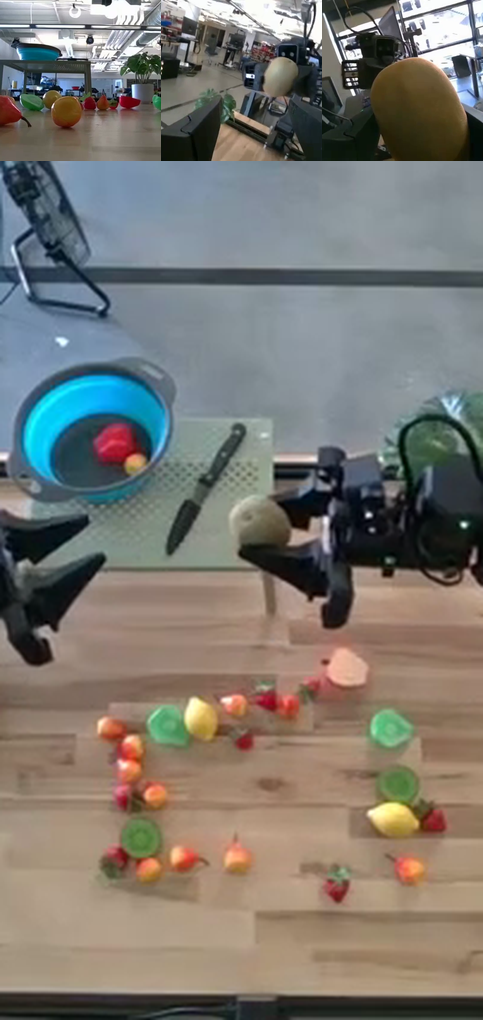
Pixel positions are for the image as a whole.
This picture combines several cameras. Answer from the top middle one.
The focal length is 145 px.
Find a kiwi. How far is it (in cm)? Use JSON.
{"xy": [281, 76], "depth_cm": 22.1}
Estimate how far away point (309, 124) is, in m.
0.079
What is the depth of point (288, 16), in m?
4.308
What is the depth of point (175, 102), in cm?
264.2
